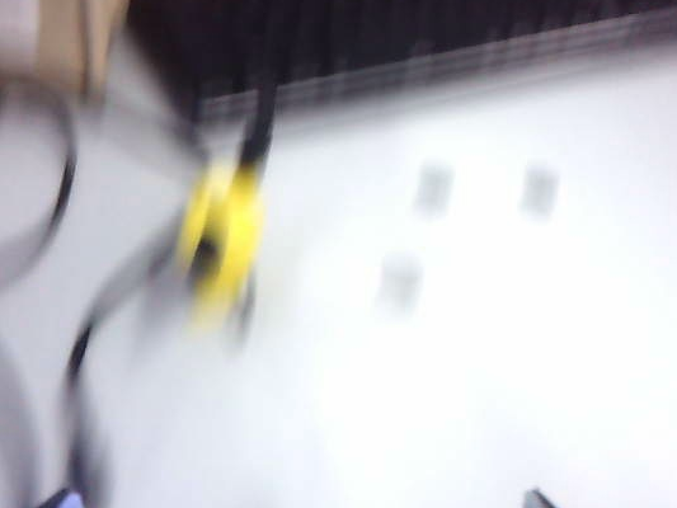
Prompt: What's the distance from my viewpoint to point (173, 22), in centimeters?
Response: It's 30.5 cm away.

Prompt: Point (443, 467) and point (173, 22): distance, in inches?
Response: Somewhere around 10.0 in.

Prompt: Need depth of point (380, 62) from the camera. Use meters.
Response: Somewhere near 0.316 m.

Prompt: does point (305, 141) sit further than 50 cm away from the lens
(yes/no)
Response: no

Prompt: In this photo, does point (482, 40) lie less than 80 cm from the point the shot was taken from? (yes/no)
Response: yes

